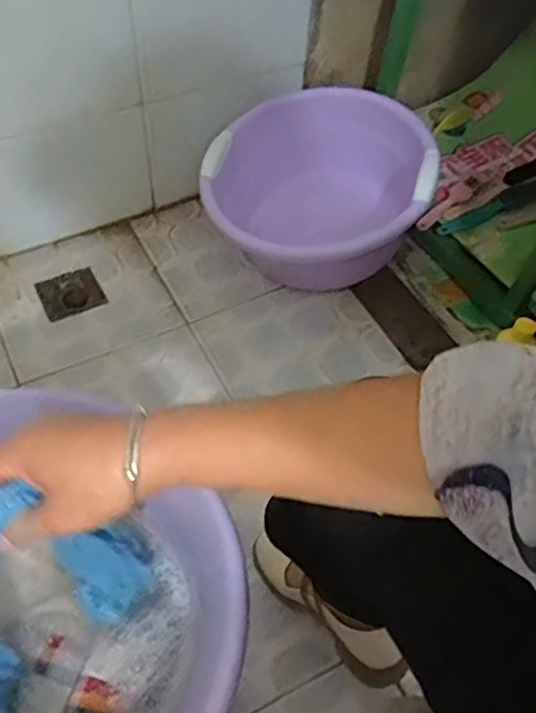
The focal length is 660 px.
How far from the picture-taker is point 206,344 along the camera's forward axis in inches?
44.32

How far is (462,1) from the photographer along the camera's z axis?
60.52 inches

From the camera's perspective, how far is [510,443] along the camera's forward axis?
0.336m

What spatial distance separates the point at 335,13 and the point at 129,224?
54.7 centimetres

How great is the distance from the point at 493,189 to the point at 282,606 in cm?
86.0

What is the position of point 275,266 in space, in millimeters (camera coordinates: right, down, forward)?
(14, -162, 1191)

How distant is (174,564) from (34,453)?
265mm

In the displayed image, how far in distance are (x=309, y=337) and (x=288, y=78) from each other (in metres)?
0.524

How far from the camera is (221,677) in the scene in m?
0.464

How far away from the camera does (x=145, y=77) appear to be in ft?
3.628

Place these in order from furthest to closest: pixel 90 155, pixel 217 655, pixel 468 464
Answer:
pixel 90 155 > pixel 217 655 > pixel 468 464

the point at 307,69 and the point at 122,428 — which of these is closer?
the point at 122,428

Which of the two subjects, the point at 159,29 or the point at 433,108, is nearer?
the point at 159,29

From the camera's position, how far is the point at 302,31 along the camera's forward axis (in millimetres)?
1222

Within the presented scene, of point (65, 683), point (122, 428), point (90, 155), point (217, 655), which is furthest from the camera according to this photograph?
point (90, 155)

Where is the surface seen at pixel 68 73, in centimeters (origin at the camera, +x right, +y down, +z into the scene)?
(-32.0, -45.6, 105.8)

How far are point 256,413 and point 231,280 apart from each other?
2.789 feet

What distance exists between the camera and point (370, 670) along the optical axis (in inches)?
30.48

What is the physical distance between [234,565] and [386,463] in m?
0.209

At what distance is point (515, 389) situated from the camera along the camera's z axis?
0.336 meters

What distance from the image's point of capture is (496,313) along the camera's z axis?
45.42 inches

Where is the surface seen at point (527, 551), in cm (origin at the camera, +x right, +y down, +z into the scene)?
(13.1, 9.9, 33.7)

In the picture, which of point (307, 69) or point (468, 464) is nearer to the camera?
point (468, 464)
